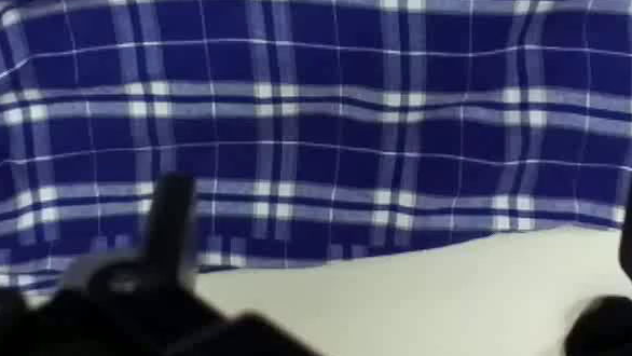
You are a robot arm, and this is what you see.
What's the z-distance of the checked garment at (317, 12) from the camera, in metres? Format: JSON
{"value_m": 0.422}

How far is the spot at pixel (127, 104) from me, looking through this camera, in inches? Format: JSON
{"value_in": 17.4}

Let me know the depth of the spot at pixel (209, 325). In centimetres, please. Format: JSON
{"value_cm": 9.9}

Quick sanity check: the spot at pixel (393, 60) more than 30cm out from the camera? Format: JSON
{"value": true}

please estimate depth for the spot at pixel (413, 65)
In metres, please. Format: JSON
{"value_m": 0.435}

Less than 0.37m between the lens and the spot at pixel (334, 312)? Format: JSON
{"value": false}

